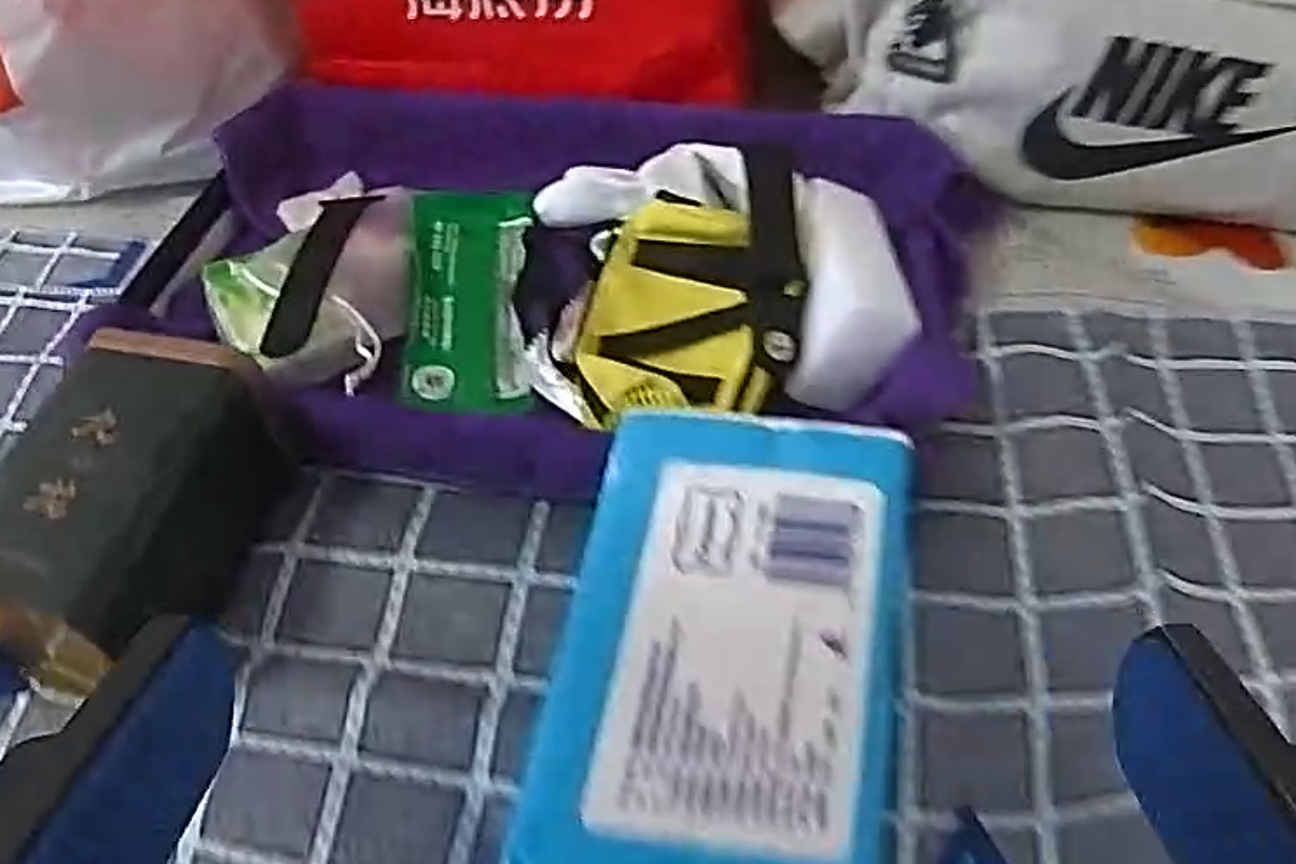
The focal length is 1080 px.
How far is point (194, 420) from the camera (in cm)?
33.1
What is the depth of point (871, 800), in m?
0.24
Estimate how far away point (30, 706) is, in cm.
31.0
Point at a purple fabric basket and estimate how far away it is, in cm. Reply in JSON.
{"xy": [425, 140], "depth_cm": 52.2}
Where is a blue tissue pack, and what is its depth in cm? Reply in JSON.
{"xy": [706, 784], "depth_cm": 24.0}
